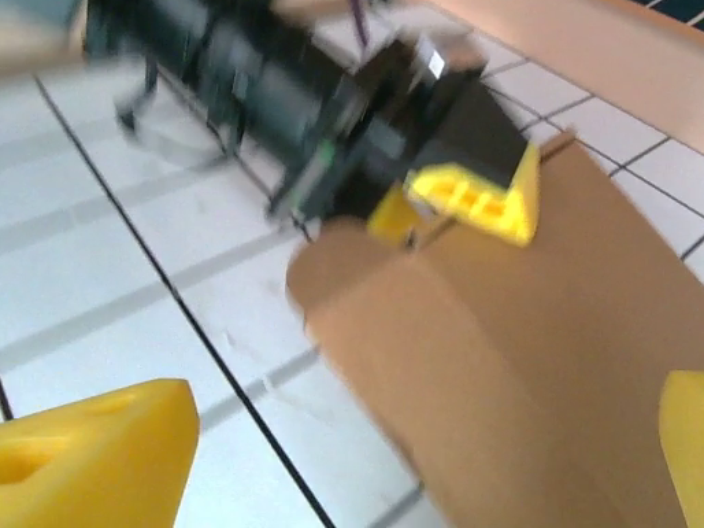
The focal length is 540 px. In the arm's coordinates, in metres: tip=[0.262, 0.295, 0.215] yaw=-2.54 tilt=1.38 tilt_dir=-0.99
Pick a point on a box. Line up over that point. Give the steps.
Box: pixel (580, 350)
Spot straight below the gripper: below the picture
Offset right in the picture ≈ 0.073 m
Offset up in the picture ≈ 0.080 m
Picture right, in the arm's axes = (cos(yaw), sin(yaw)) = (cos(-2.54), sin(-2.54)) = (-0.824, -0.566)
Picture up, in the arm's axes = (-sin(yaw), cos(yaw)) = (0.566, -0.824)
Move = offset right · picture right + offset up · picture up = 0.073 · (-0.824, -0.566) + 0.080 · (0.566, -0.824) = (-0.015, -0.107) m
New position = tip + move = (0.262, 0.295) + (-0.015, -0.107) = (0.247, 0.188) m
Distance to move = √((-0.015)² + (-0.107)²) = 0.108 m
Lined up already (within 0.02 m)? 0.108 ≥ 0.02, so no
